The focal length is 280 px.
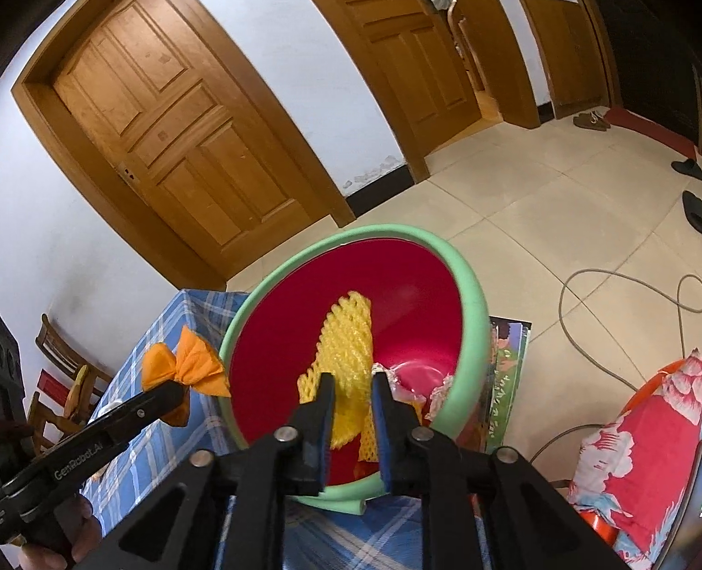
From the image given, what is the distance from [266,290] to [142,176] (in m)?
1.44

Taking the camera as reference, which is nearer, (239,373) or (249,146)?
(239,373)

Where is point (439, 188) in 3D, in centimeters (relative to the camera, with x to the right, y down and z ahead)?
(41.1, -45.9, 122.4)

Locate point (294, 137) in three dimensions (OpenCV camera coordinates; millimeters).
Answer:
(-234, -627, 1052)

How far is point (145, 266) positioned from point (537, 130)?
231.5 centimetres

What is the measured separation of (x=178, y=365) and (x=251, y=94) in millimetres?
1143

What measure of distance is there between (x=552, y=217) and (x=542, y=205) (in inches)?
3.42

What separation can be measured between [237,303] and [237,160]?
1.06 metres

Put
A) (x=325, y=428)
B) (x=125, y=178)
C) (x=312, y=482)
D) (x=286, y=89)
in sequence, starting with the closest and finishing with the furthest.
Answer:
(x=312, y=482), (x=325, y=428), (x=286, y=89), (x=125, y=178)

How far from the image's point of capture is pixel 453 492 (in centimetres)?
5.0

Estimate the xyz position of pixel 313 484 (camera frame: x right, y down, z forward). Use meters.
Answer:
(-0.010, 0.053, 0.061)

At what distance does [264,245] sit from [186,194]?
55.1cm

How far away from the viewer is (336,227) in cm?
140.6

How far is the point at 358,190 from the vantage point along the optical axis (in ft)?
4.23

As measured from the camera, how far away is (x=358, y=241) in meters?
0.28

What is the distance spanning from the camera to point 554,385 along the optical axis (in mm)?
497

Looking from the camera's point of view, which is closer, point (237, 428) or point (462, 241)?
point (237, 428)

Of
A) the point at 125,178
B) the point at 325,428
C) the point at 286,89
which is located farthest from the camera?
the point at 125,178

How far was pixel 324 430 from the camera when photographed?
0.08 meters

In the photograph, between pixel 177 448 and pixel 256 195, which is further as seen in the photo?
pixel 256 195

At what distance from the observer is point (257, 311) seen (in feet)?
0.95

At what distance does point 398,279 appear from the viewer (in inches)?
11.62

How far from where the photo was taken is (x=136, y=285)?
121.0cm
